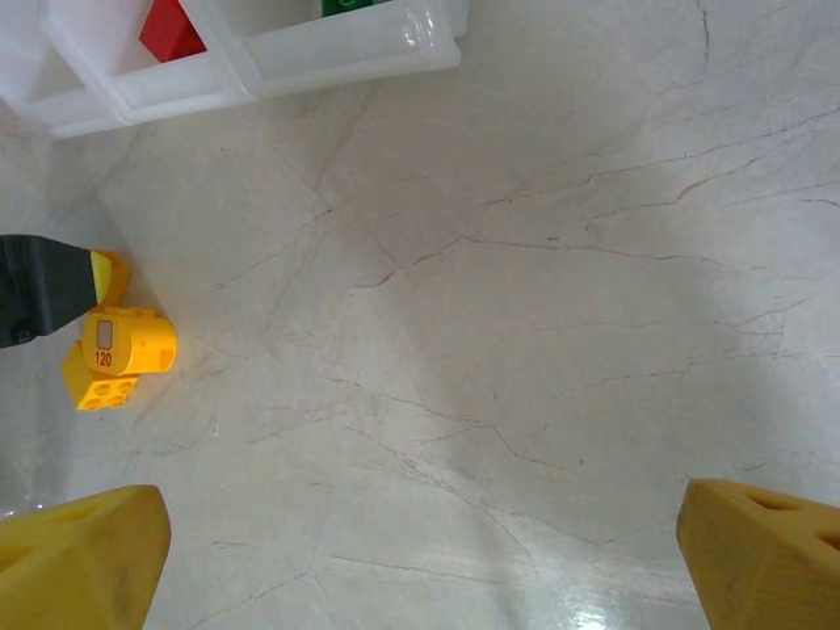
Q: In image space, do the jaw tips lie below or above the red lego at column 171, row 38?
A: below
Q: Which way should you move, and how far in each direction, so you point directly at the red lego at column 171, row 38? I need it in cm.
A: left 14.6 centimetres, up 8.7 centimetres
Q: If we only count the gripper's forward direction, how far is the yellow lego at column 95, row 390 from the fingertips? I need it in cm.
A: roughly 22.6 centimetres
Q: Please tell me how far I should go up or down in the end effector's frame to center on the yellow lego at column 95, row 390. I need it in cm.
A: down 13.0 centimetres
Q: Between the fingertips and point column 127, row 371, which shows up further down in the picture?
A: the fingertips
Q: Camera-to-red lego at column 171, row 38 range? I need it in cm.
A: roughly 30.1 centimetres
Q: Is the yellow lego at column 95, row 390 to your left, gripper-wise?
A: yes
